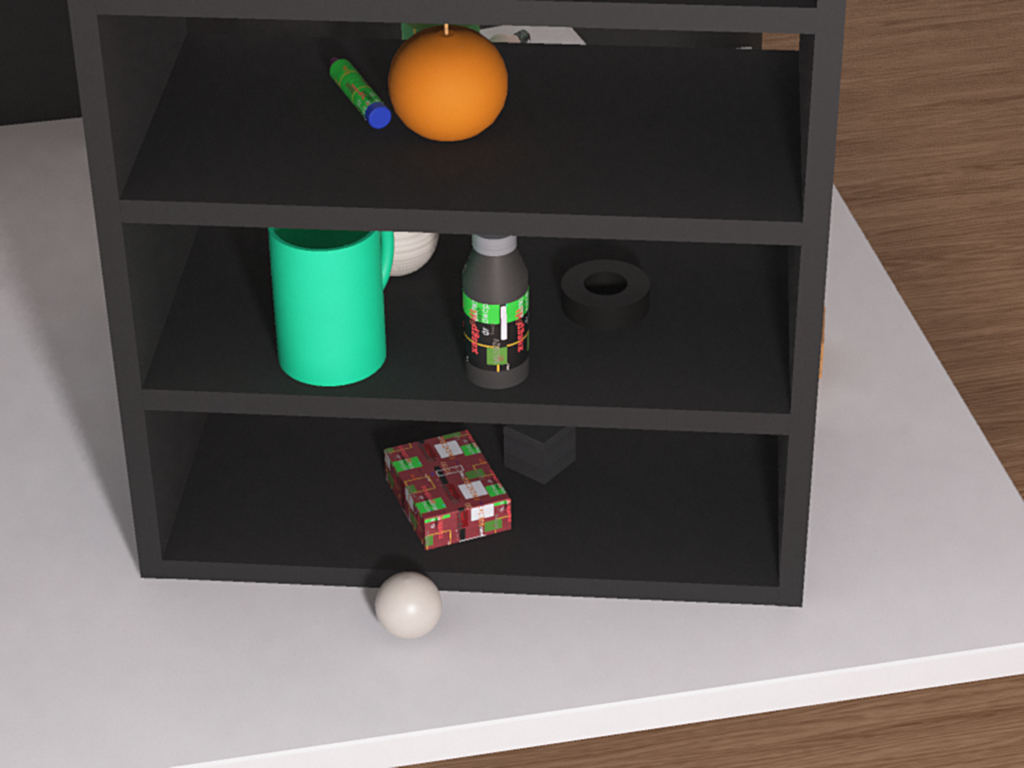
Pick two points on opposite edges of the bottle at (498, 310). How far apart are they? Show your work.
True span ≈ 4.5 cm
Opposite edges: (463, 312), (528, 310)
Span in pixels = √((528 - 463)² + (312 - 310)²) = 65 px
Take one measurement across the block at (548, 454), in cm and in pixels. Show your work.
True span ≈ 5.4 cm
Opposite edges: (504, 454), (574, 454)
Span in pixels = 574 - 504 = 70 px
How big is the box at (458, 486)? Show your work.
True span ≈ 7.5 cm
Opposite edges: (399, 501), (496, 477)
Span in pixels = √((496 - 399)² + (501 - 477)²) = 100 px
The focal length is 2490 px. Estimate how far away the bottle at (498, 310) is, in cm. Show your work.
Depth = focal length · true span / span in pixels = 2490 · 4.5 / 65 = 172.4 cm
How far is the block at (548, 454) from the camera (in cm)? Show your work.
Depth = focal length · true span / span in pixels = 2490 · 5.4 / 70 = 192.1 cm
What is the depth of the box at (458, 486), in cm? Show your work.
Depth = focal length · true span / span in pixels = 2490 · 7.5 / 100 = 186.8 cm
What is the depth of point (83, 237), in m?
2.234
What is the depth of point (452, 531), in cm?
183.7
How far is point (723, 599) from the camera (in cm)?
181.0
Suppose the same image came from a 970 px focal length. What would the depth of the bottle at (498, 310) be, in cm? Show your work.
Depth = focal length · true span / span in pixels = 970 · 4.5 / 65 = 67.2 cm
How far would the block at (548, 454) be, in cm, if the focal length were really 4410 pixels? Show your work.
Depth = focal length · true span / span in pixels = 4410 · 5.4 / 70 = 340.2 cm
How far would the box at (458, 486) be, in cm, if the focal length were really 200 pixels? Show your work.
Depth = focal length · true span / span in pixels = 200 · 7.5 / 100 = 15.0 cm
